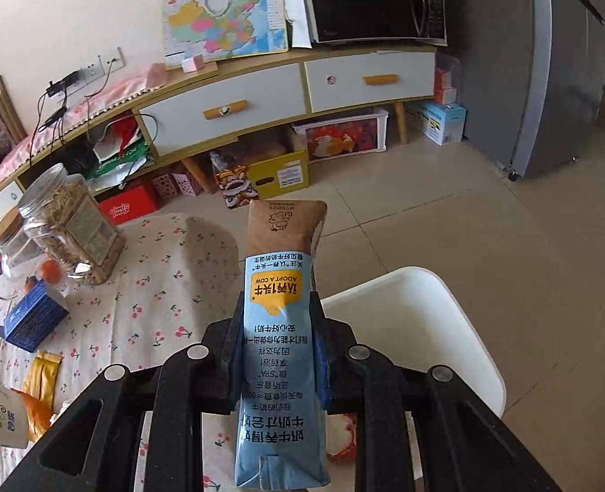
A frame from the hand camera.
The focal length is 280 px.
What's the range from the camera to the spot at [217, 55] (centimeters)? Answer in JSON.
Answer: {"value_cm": 69.9}
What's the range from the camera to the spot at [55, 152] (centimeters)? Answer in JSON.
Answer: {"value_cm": 61.2}
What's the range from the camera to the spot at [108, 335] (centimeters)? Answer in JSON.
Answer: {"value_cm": 24.2}
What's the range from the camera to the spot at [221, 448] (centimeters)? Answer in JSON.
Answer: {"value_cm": 17.3}
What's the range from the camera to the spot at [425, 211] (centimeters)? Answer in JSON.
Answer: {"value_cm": 74.6}
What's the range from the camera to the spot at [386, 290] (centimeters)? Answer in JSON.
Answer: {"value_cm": 32.4}
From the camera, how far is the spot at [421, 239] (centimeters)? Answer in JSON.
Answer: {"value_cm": 68.6}
